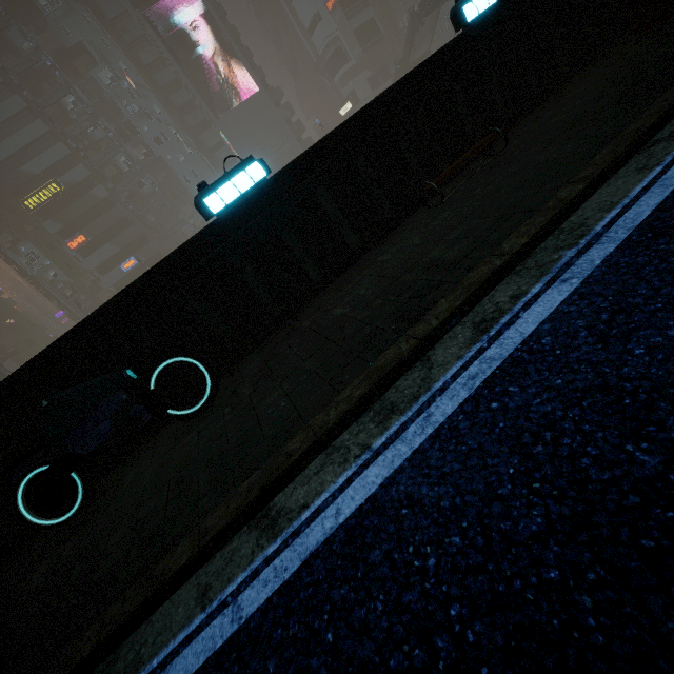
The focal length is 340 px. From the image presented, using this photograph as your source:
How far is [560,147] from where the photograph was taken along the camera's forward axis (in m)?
4.62

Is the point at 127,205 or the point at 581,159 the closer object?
the point at 581,159

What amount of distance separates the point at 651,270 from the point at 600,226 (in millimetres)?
819

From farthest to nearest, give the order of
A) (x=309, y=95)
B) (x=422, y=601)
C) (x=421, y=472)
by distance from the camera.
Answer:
(x=309, y=95), (x=421, y=472), (x=422, y=601)

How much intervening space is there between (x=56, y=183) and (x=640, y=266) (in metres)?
59.3

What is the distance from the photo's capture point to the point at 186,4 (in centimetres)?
5506

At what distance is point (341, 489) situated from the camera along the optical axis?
2.29 metres

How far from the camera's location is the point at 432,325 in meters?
3.11

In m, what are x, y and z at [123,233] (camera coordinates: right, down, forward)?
(-29.94, -14.56, 47.31)

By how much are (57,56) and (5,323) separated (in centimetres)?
3858

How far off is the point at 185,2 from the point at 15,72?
29653mm

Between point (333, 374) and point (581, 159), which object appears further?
point (581, 159)

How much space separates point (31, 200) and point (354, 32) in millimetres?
58521

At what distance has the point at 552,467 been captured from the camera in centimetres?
162

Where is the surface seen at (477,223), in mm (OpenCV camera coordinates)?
(1804, -1453, 4324)

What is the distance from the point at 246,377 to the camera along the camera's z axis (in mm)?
5031

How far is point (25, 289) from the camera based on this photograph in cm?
7375

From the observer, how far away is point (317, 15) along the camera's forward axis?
59906 millimetres

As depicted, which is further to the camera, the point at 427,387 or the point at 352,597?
the point at 427,387

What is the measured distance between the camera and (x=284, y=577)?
2.02 m

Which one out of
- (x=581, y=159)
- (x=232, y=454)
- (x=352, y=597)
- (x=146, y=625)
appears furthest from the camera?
(x=581, y=159)

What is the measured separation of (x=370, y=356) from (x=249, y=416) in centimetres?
167

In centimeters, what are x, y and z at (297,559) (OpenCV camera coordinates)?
(-24, 137, 207)
